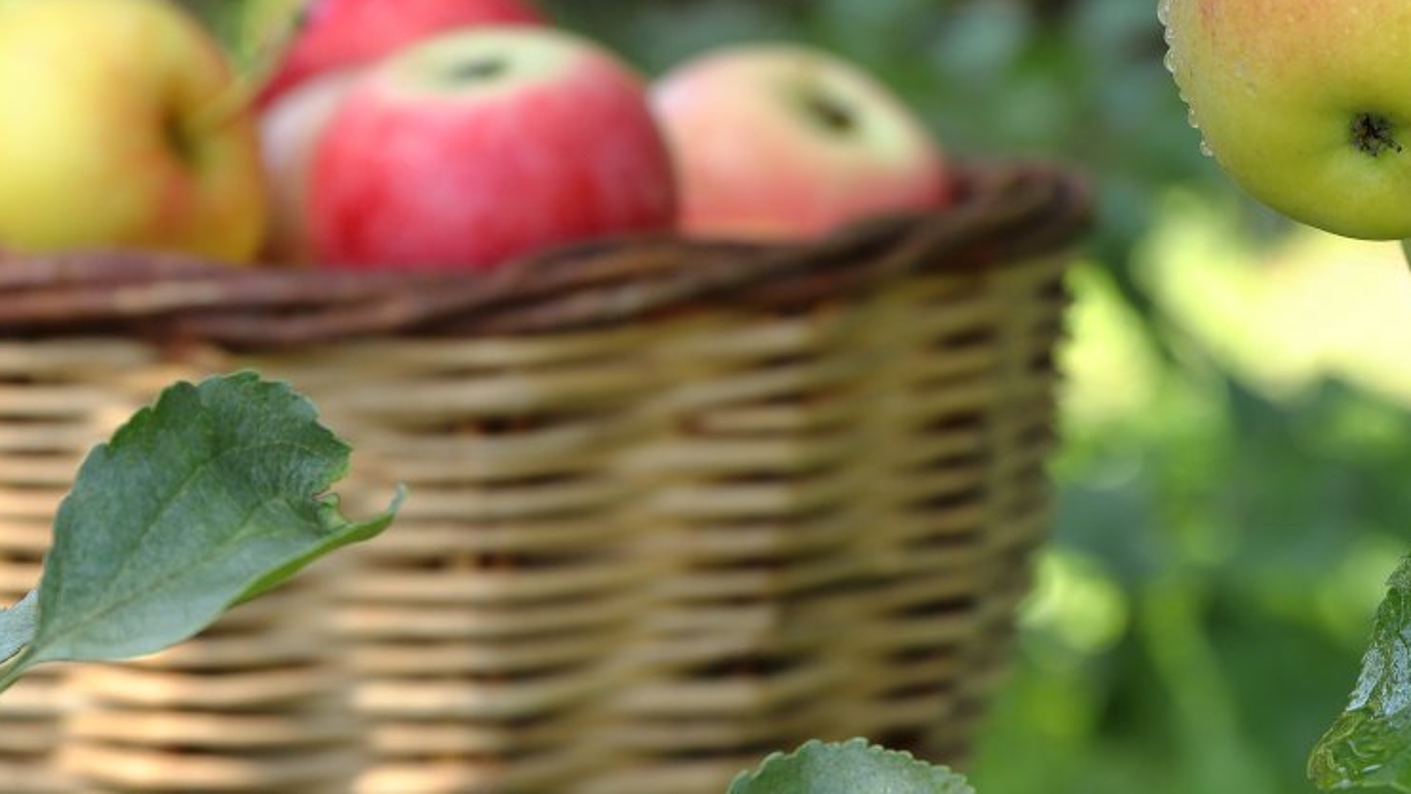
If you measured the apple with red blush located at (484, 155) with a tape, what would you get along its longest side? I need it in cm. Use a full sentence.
The true length of the apple with red blush located at (484, 155), not its pixel size, is 7.8 cm.
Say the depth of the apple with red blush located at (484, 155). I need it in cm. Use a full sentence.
From the lens, the apple with red blush located at (484, 155) is about 75.9 cm away.
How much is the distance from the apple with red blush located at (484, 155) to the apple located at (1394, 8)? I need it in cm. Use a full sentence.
The direct distance between the apple with red blush located at (484, 155) and the apple located at (1394, 8) works out to 34.2 cm.
